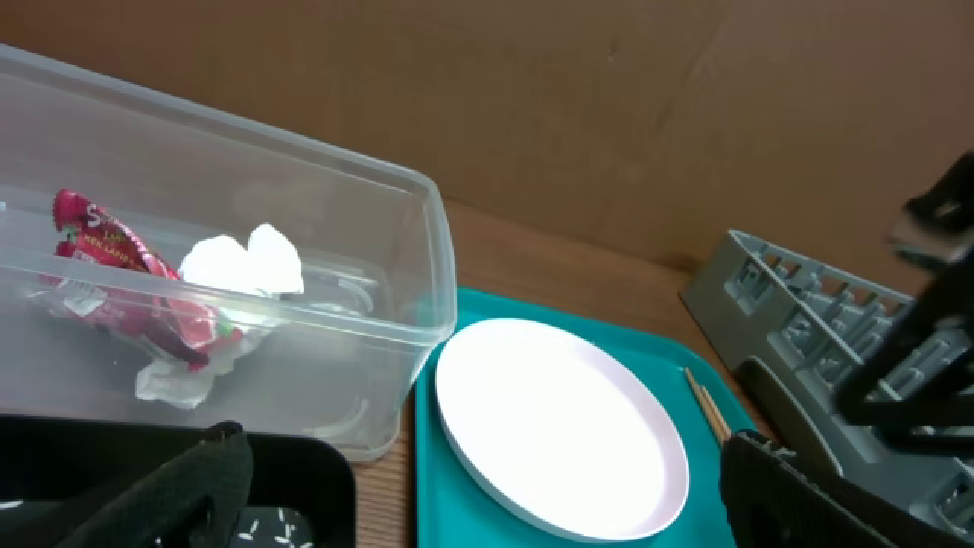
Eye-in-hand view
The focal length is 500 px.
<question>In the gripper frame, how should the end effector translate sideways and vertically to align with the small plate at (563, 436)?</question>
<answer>It's 5.3cm right and 17.8cm down.</answer>
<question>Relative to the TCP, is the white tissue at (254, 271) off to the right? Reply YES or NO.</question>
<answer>NO</answer>
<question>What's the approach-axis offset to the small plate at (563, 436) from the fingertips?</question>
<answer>18.7cm forward.</answer>
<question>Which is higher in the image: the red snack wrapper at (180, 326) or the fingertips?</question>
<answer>The red snack wrapper at (180, 326) is higher in the image.</answer>
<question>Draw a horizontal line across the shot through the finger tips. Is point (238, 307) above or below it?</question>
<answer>Point (238, 307) appears above the finger tips in the shot.</answer>
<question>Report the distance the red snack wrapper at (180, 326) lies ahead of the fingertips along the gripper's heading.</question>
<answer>Around 10.1cm forward.</answer>
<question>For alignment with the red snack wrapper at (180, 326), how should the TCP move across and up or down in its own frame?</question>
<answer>Go 12.6cm left and 3.5cm down.</answer>
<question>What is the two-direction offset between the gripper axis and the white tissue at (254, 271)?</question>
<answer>You'd move 14.9cm left and 6.4cm down.</answer>
